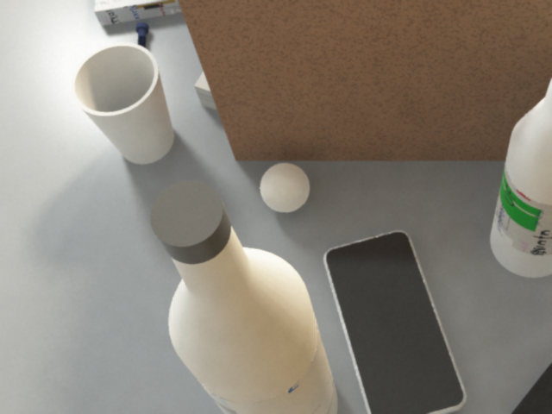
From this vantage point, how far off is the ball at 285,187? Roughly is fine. roughly 63 centimeters
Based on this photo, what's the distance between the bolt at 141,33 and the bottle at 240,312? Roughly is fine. roughly 45 centimeters
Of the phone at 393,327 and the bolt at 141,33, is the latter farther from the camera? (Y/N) Y
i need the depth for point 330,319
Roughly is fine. roughly 61 centimeters
